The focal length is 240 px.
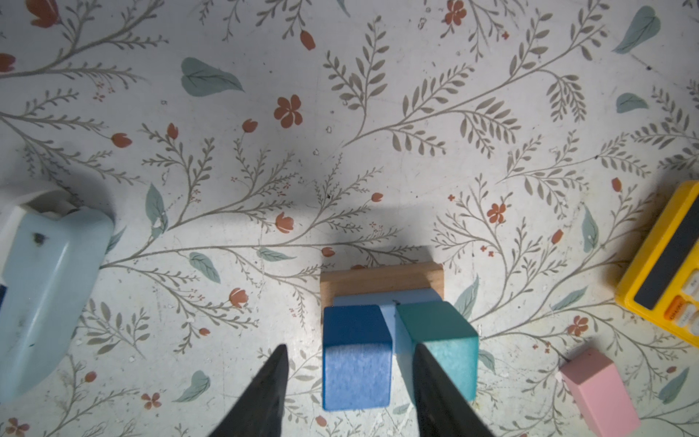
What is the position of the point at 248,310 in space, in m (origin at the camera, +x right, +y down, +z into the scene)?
(-0.065, 0.055, 0.156)

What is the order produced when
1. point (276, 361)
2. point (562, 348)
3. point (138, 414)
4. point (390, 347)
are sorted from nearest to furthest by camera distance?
1. point (276, 361)
2. point (390, 347)
3. point (138, 414)
4. point (562, 348)

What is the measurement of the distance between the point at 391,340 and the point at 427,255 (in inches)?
2.79

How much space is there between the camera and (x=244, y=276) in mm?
153

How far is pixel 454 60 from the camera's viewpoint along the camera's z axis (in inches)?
5.63

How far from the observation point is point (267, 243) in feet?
0.494

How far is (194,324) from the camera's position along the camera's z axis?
0.155 metres

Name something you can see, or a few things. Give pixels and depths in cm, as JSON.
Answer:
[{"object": "light blue flat block", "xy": [378, 298], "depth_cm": 13.9}, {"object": "dark blue cube", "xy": [355, 325], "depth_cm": 11.3}, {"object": "teal block", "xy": [443, 336], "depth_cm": 10.6}]

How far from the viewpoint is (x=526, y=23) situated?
14.3 centimetres

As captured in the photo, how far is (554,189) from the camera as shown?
0.161m

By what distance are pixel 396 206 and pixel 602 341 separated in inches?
7.37

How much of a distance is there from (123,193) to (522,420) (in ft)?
1.017

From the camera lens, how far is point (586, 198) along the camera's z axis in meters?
0.164

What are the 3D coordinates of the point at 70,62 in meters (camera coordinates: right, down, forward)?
(-0.145, -0.076, 0.127)

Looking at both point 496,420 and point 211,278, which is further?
point 496,420

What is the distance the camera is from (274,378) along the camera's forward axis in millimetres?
77

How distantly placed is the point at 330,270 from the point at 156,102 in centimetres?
13.1

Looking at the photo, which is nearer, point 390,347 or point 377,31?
point 390,347
